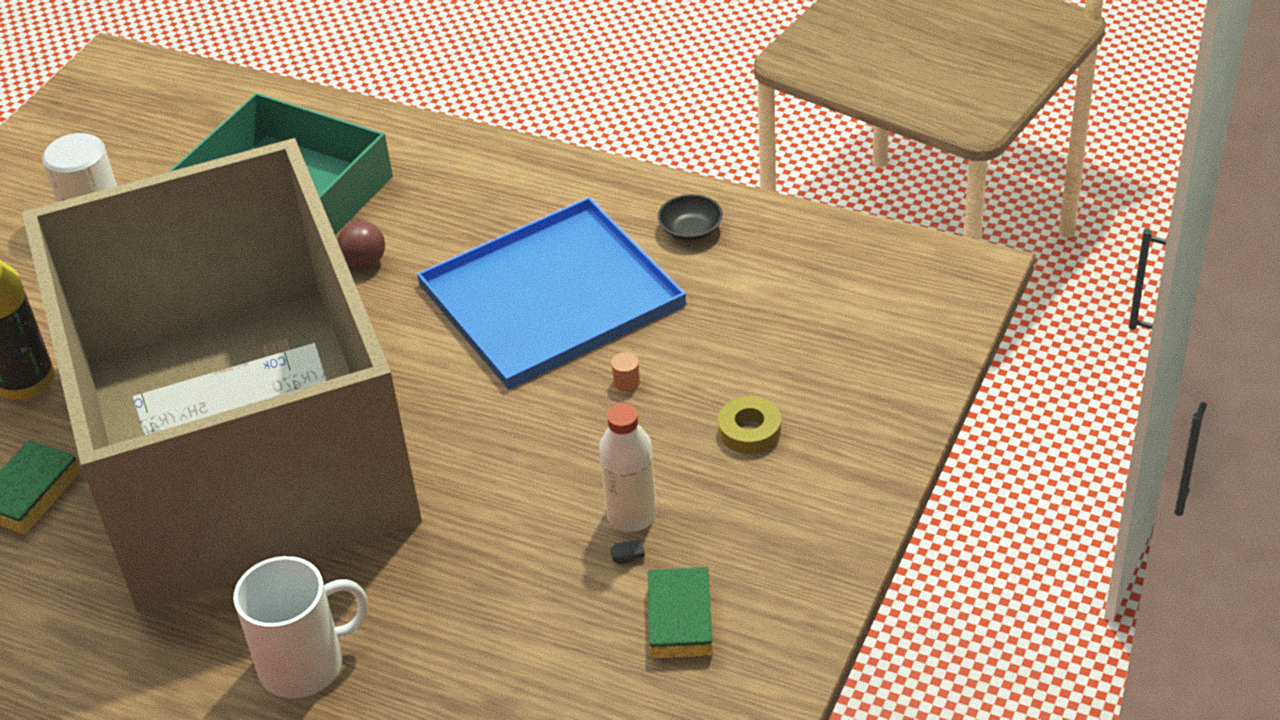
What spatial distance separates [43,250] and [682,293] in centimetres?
69.9

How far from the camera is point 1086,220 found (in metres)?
3.517

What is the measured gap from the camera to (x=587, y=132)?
3786mm

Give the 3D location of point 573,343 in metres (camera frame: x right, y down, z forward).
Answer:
(-0.075, -0.019, 2.228)

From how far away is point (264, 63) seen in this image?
401.3 centimetres

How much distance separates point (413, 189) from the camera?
244.7 cm

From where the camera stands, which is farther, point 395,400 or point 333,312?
point 333,312

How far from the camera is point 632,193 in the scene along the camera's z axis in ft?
7.927

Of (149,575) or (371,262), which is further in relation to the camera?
(371,262)

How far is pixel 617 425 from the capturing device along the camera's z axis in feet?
6.346

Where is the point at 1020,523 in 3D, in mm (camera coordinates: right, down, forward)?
(583, 250, 3025)

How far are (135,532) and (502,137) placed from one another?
2.655 ft

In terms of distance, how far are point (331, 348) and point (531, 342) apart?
22.9 centimetres

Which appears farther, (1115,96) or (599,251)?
(1115,96)

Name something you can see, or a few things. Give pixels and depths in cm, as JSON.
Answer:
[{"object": "mug", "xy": [299, 641], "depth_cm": 184.8}, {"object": "sponge", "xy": [679, 612], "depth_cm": 191.8}]

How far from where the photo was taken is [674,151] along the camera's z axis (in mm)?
3728

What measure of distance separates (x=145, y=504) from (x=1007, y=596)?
4.799 feet

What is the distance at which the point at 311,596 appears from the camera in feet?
6.277
